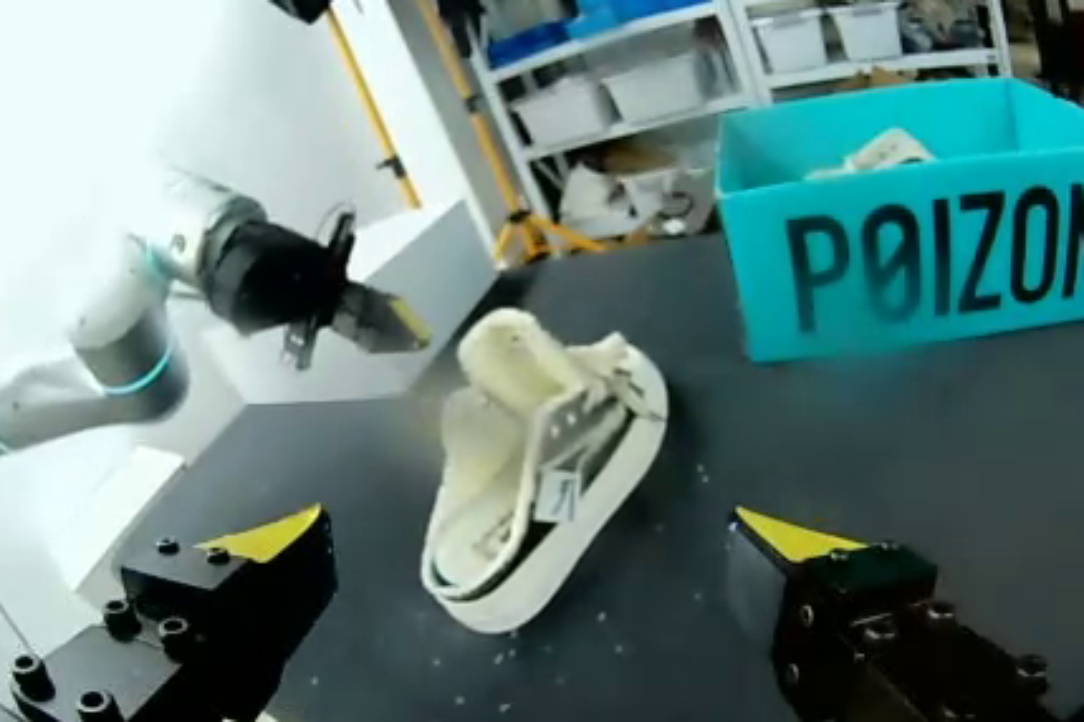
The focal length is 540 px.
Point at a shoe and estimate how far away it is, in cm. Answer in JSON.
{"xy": [544, 440], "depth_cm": 33.3}
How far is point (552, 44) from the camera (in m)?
2.179
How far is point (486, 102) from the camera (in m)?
2.368
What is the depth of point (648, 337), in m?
0.539
